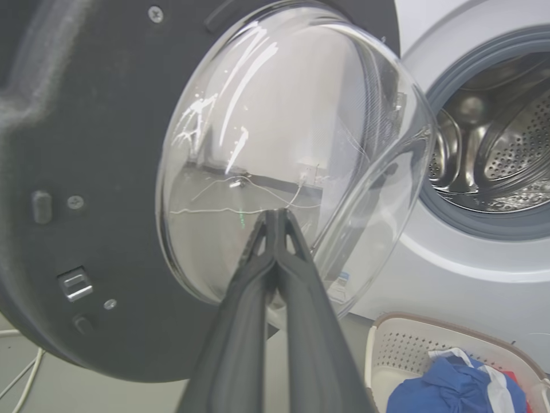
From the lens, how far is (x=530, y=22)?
1.110ft

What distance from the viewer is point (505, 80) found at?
644 millimetres

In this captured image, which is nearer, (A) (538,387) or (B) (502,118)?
(A) (538,387)

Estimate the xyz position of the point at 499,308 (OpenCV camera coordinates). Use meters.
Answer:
(0.442, 0.203, 0.529)

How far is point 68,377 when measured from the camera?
0.589 m

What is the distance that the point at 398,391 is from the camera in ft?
1.752

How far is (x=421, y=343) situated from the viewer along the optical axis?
55.7 cm

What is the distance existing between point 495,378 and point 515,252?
21.7cm

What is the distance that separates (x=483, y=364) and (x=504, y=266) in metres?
0.188

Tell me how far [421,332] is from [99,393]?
64.2 centimetres

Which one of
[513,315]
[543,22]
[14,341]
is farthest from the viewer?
[14,341]

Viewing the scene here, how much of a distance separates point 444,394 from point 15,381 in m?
0.826

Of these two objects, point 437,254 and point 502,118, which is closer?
point 437,254

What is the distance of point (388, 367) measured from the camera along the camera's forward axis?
0.585 meters

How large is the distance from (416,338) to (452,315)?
9.9cm

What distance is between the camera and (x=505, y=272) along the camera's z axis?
0.505m

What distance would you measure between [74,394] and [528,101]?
1.211 m

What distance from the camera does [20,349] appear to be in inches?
25.07

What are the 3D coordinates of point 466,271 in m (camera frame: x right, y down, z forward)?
(0.369, 0.126, 0.526)

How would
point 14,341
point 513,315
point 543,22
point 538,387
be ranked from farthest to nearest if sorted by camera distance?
point 14,341 > point 513,315 > point 538,387 > point 543,22

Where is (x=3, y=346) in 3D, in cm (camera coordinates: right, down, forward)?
(-61.3, 31.6, 64.2)

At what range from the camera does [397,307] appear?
2.046 ft
